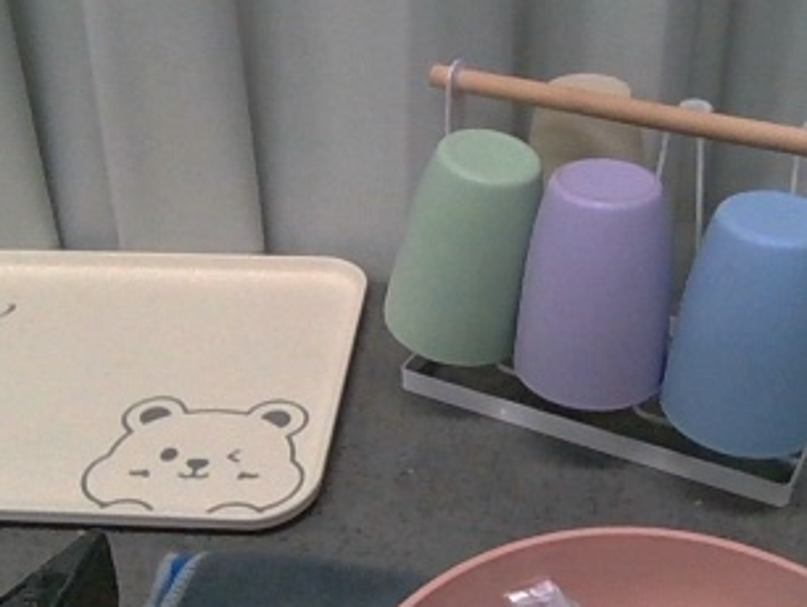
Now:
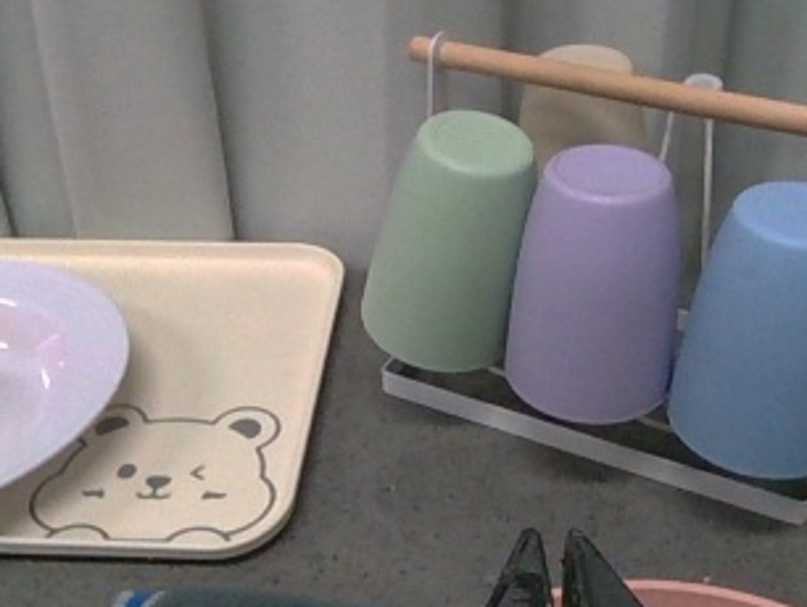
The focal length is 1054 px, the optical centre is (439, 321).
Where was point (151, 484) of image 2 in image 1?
[191, 465]
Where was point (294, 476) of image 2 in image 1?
[320, 460]
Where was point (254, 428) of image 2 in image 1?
[284, 419]
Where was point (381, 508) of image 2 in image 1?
[400, 488]
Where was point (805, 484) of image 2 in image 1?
[786, 467]
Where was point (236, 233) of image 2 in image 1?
[267, 245]
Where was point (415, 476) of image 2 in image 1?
[431, 462]
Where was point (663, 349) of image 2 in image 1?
[656, 343]
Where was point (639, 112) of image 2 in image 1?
[637, 132]
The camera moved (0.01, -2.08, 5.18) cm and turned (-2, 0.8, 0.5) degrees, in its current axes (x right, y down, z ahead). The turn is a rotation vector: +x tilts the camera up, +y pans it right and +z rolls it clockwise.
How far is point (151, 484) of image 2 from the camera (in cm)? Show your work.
Match in image 1: (191, 465)
Lens distortion: small
Without the rotation = (191, 465) rotated by (2, -0.8, -0.5) degrees = (178, 430)
Disparity in y = 430 - 484 = -54 px
Pixels from centre = 430 - 321 = 109 px
Depth = (focal length * move down - pixels from centre * move ahead) / disparity = (1054 * (-2.08) - 109 * 5.18) / (-54) = (-2192.32 - 564.62) / (-54) = -2756.94 / (-54) = 51.1 cm
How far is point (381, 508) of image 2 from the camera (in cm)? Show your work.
Match in image 1: (400, 488)
Lens distortion: small
Without the rotation = (400, 488) rotated by (2, -0.8, -0.5) degrees = (387, 451)
Disparity in y = 451 - 508 = -57 px
Pixels from centre = 451 - 321 = 130 px
Depth = (focal length * move down - pixels from centre * move ahead) / disparity = (1054 * (-2.08) - 130 * 5.18) / (-57) = (-2192.32 - 673.4) / (-57) = -2865.72 / (-57) = 50.3 cm
